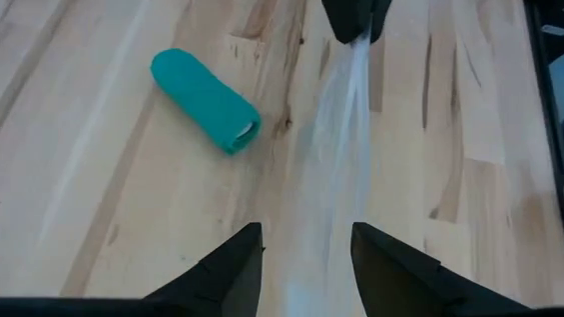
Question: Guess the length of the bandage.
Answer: 115 mm

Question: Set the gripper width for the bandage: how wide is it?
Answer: 43 mm

